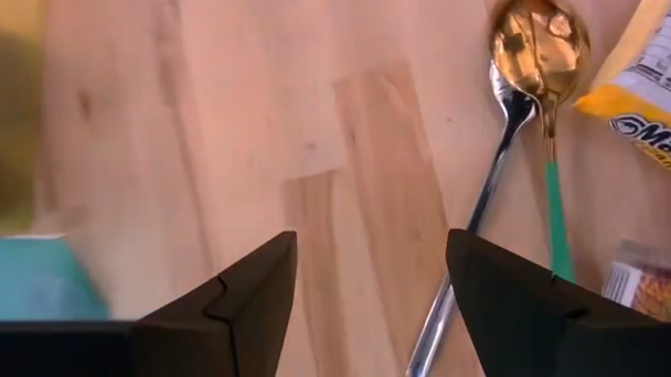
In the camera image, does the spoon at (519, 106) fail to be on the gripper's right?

no

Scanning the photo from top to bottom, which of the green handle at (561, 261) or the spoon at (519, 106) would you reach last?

the green handle

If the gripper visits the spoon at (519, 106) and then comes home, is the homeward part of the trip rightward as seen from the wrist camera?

no

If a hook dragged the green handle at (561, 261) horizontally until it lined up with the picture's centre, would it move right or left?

left

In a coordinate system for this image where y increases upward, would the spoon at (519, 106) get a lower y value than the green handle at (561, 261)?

no

